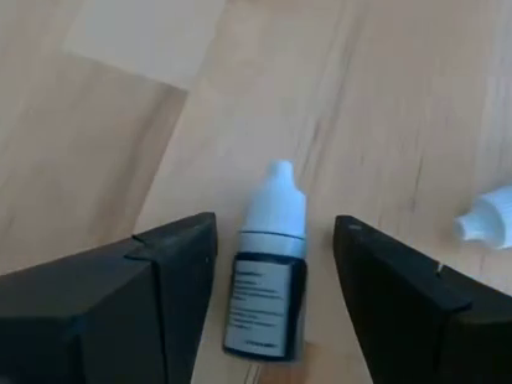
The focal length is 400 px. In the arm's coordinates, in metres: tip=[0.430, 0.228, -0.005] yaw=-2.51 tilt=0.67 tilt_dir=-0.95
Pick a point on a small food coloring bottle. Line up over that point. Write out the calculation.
Small food coloring bottle: pixel (264, 279)
Where the gripper would land: (281, 231)
Gap right in the image ≈ -0.005 m
Gap up in the image ≈ -0.012 m
Image right, in the arm's axes = (cos(yaw), sin(yaw)) = (cos(-2.51), sin(-2.51)) = (-0.807, -0.590)
Image up, in the arm's axes = (-sin(yaw), cos(yaw)) = (0.590, -0.807)
Move = gap right · image right + gap up · image up = -0.005 · (-0.807, -0.590) + (-0.012) · (0.590, -0.807) = (-0.003, 0.013) m
New position = tip + move = (0.430, 0.228) + (-0.003, 0.013) = (0.427, 0.241) m
Distance to move = √((-0.003)² + 0.013²) = 0.013 m
Lined up before moving (within 0.02 m)? 0.013 < 0.02, so yes
